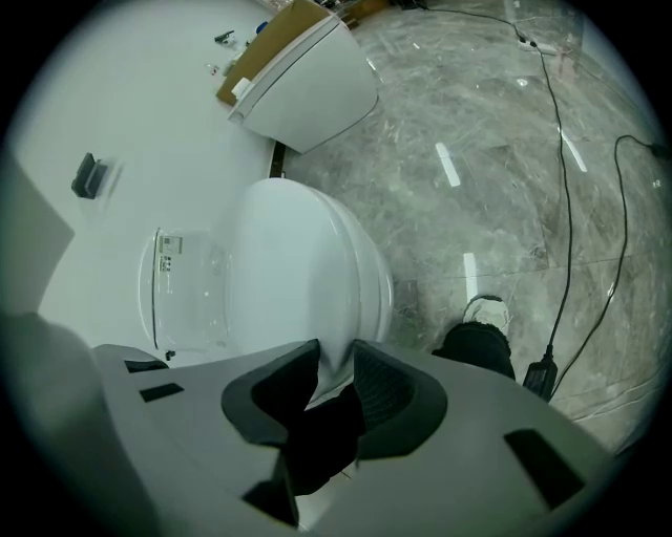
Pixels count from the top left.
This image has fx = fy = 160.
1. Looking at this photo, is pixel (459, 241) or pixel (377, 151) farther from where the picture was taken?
pixel (377, 151)
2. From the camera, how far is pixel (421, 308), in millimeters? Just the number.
440
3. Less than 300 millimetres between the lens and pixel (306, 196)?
Yes.
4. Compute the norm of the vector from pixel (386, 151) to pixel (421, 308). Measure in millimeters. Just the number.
605
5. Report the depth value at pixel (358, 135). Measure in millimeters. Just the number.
633
